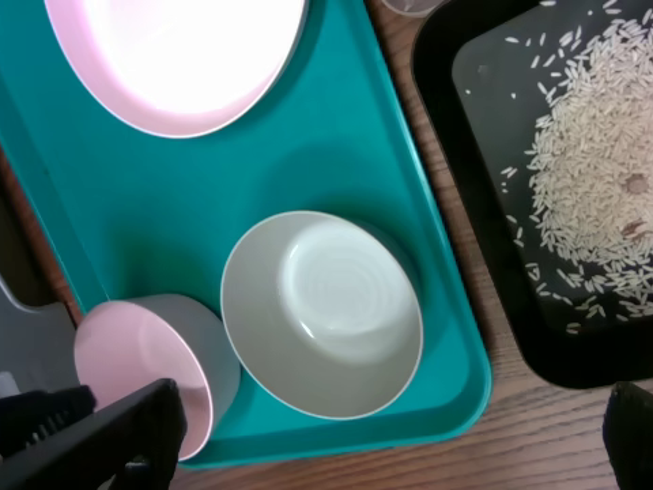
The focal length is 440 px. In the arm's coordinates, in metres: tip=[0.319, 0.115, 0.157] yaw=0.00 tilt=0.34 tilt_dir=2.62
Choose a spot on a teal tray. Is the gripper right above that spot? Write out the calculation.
Teal tray: at (430, 274)
Going straight down, the gripper lands at: (477, 242)
Offset right in the image: about -0.028 m
Offset up in the image: about -0.026 m
Image right, in the arm's axes = (cos(yaw), sin(yaw)) = (cos(0.00), sin(0.00)) = (1.000, 0.000)
Image up, in the arm's axes = (-sin(yaw), cos(yaw)) = (0.000, 1.000)
Move = offset right * image right + offset up * image up = -0.028 * (1.000, 0.000) + (-0.026) * (0.000, 1.000) = (-0.028, -0.026) m
Target = tip + move = (0.319, 0.115) + (-0.028, -0.026) = (0.291, 0.089) m
Distance to move = sqrt((-0.028)^2 + (-0.026)^2) = 0.038 m
Lined up (within 0.02 m)? 0.038 >= 0.02, so no
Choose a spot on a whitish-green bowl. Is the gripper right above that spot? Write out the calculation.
Whitish-green bowl: at (321, 313)
Going straight down, the gripper lands at: (477, 242)
Offset right in the image: about -0.100 m
Offset up in the image: about -0.061 m
Image right, in the arm's axes = (cos(yaw), sin(yaw)) = (cos(0.00), sin(0.00)) = (1.000, 0.000)
Image up, in the arm's axes = (-sin(yaw), cos(yaw)) = (0.000, 1.000)
Move = offset right * image right + offset up * image up = -0.100 * (1.000, 0.000) + (-0.061) * (0.000, 1.000) = (-0.100, -0.061) m
Target = tip + move = (0.319, 0.115) + (-0.100, -0.061) = (0.219, 0.054) m
Distance to move = sqrt((-0.100)^2 + (-0.061)^2) = 0.117 m
Lined up (within 0.02 m)? 0.117 >= 0.02, so no
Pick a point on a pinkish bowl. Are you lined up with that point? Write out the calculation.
Pinkish bowl: at (139, 370)
Going straight down, the gripper lands at: (477, 242)
Offset right in the image: about -0.260 m
Offset up in the image: about -0.131 m
Image right, in the arm's axes = (cos(yaw), sin(yaw)) = (cos(0.00), sin(0.00)) = (1.000, 0.000)
Image up, in the arm's axes = (-sin(yaw), cos(yaw)) = (0.000, 1.000)
Move = offset right * image right + offset up * image up = -0.260 * (1.000, 0.000) + (-0.131) * (0.000, 1.000) = (-0.260, -0.131) m
Target = tip + move = (0.319, 0.115) + (-0.260, -0.131) = (0.059, -0.016) m
Distance to move = sqrt((-0.260)^2 + (-0.131)^2) = 0.291 m
Lined up (within 0.02 m)? 0.291 >= 0.02, so no
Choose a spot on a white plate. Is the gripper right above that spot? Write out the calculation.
White plate: at (180, 61)
Going straight down, the gripper lands at: (477, 242)
Offset right in the image: about -0.191 m
Offset up in the image: about 0.096 m
Image right, in the arm's axes = (cos(yaw), sin(yaw)) = (cos(0.00), sin(0.00)) = (1.000, 0.000)
Image up, in the arm's axes = (-sin(yaw), cos(yaw)) = (0.000, 1.000)
Move = offset right * image right + offset up * image up = -0.191 * (1.000, 0.000) + 0.096 * (0.000, 1.000) = (-0.191, 0.096) m
Target = tip + move = (0.319, 0.115) + (-0.191, 0.096) = (0.128, 0.211) m
Distance to move = sqrt((-0.191)^2 + 0.096^2) = 0.214 m
Lined up (within 0.02 m)? 0.214 >= 0.02, so no
